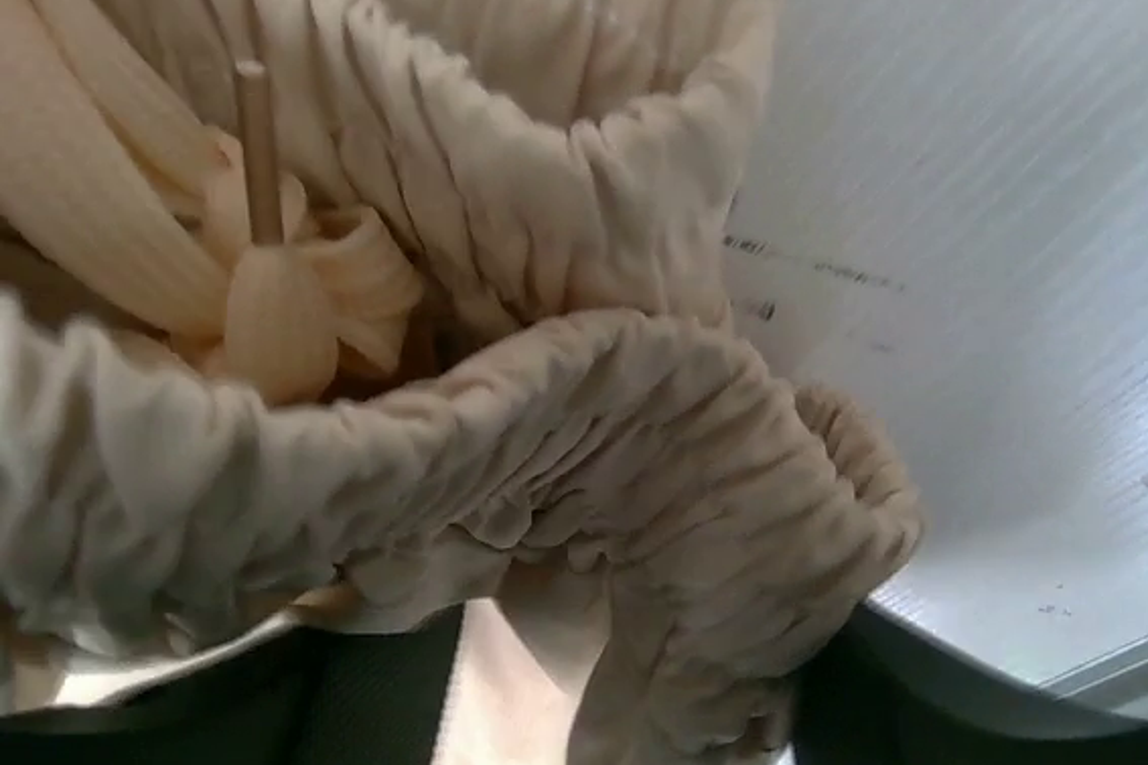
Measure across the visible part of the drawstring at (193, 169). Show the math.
Real size ≈ 2.5 cm
Endpoints: (76, 276), (270, 101)
Apparent size = √((270 - 76)² + (276 - 101)²) = 261 px
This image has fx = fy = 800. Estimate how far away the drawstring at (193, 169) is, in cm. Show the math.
Depth = focal length × real size / apparent size = 800 × 2.5 / 261 = 7.7 cm
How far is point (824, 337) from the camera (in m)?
0.104
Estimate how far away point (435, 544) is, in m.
0.093
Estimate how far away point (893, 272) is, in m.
0.096
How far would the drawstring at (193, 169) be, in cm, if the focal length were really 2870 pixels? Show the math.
Depth = focal length × real size / apparent size = 2870 × 2.5 / 261 = 27.5 cm
